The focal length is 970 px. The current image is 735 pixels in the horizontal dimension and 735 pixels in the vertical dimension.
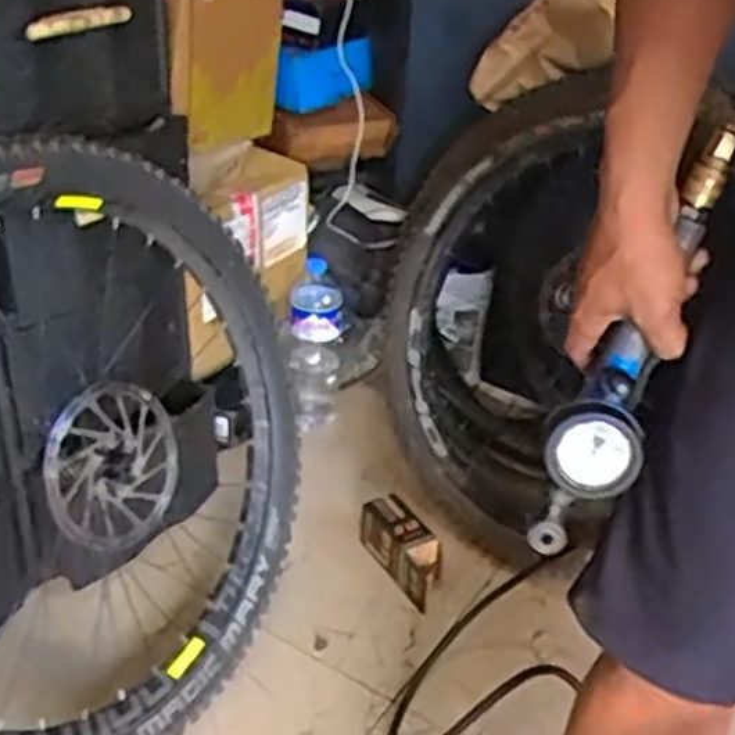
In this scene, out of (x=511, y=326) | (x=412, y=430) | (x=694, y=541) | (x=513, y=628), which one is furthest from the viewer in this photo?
(x=511, y=326)

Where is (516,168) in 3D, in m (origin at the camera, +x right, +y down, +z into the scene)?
(0.225, -0.304, 1.484)

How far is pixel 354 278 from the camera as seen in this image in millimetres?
1651

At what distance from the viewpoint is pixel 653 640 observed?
0.677 m

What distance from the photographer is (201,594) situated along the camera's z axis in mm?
1337

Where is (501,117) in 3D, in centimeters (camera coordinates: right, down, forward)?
(21.3, -40.1, 155.5)

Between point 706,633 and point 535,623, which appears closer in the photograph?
point 706,633

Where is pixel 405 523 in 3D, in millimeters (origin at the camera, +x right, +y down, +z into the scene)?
(51, 216, 1356)

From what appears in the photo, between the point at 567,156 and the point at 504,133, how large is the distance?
10.9 centimetres

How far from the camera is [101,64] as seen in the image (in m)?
1.101

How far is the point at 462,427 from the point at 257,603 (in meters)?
0.487

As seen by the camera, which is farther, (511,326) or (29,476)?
(511,326)

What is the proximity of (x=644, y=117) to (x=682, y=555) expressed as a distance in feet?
0.927

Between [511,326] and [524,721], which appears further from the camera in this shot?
[511,326]

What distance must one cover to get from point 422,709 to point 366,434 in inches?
22.62

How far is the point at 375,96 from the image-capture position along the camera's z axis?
5.390 feet

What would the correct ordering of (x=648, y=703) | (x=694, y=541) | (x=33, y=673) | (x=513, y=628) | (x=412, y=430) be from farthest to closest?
(x=412, y=430) → (x=513, y=628) → (x=33, y=673) → (x=648, y=703) → (x=694, y=541)

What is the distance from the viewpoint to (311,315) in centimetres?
153.3

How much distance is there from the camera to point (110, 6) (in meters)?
1.081

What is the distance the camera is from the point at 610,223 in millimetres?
599

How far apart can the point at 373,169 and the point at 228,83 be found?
0.383 meters

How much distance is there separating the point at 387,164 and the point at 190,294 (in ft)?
1.606

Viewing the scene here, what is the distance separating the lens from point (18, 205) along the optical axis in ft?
3.211
